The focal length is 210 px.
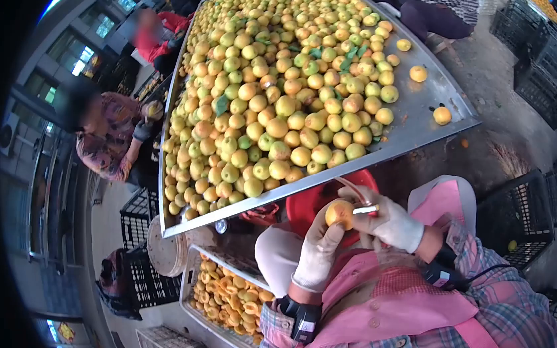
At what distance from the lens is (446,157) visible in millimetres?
684

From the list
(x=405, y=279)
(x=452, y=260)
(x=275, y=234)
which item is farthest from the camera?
(x=275, y=234)

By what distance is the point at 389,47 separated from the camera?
55.6 centimetres

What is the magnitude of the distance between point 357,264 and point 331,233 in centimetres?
20.6

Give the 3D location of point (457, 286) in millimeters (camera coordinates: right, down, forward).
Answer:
(274, 181, 191)

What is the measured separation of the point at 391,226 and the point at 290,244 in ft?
0.849

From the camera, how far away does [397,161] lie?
0.750 meters

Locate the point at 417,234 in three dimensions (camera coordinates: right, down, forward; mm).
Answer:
(198, 87, 235)

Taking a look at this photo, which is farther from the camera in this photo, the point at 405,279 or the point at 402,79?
the point at 402,79

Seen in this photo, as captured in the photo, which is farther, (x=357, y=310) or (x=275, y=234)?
(x=275, y=234)

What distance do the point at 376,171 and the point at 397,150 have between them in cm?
39.8

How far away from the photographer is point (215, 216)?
0.552m

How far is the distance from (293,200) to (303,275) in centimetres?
41.3

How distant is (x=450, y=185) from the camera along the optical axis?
33.1 cm

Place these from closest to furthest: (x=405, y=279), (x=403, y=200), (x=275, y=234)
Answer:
(x=405, y=279) < (x=275, y=234) < (x=403, y=200)

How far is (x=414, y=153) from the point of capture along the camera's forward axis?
753 millimetres

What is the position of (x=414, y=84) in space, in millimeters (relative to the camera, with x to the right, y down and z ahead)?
(389, -272, 464)

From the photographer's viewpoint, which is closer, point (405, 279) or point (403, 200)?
point (405, 279)

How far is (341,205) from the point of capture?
0.289 metres

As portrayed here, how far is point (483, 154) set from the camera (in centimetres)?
58.8

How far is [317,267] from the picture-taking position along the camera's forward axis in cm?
28.4

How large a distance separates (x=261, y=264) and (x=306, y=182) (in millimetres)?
224

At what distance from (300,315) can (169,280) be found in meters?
1.195
